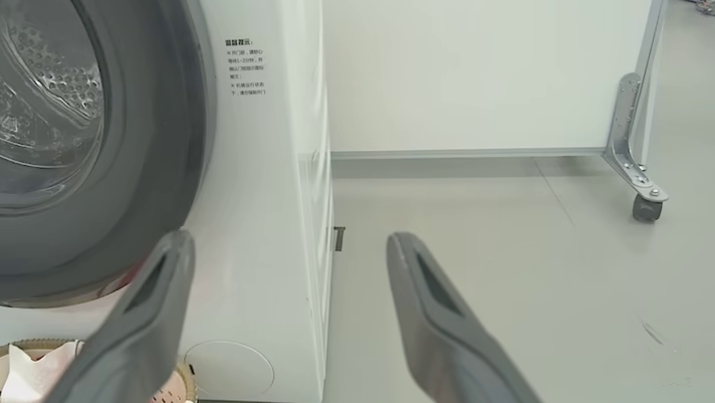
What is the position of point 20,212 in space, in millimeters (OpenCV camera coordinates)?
(-326, 9, 429)

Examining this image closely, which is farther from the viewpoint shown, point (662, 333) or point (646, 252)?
point (646, 252)

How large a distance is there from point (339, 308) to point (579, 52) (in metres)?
0.646

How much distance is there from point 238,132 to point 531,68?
0.755 m

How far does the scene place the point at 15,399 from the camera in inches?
18.88

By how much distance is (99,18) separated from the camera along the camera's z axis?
34.4 cm

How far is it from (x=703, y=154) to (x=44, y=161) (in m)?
1.318

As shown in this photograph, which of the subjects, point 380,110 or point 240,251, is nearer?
point 240,251

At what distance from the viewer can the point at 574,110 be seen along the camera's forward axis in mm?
1046

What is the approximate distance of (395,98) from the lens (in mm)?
1031

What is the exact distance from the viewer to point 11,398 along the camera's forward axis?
0.479 meters

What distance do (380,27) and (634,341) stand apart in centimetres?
66.1

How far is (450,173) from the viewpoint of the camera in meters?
1.185

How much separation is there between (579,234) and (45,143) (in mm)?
872

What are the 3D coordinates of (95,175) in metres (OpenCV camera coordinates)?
(-0.226, -0.024, 0.397)

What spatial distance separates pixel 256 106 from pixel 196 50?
64 millimetres

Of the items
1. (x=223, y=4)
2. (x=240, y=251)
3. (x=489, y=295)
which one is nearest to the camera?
(x=223, y=4)

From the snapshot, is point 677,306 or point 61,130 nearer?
point 61,130

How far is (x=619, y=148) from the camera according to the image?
1.082 meters

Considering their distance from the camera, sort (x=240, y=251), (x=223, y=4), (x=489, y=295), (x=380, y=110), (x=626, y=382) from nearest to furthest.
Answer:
(x=223, y=4)
(x=240, y=251)
(x=626, y=382)
(x=489, y=295)
(x=380, y=110)

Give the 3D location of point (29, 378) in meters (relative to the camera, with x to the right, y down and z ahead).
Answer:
(-0.365, 0.197, 0.481)

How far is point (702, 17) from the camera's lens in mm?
2470

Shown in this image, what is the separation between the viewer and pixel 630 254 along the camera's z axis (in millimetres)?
896
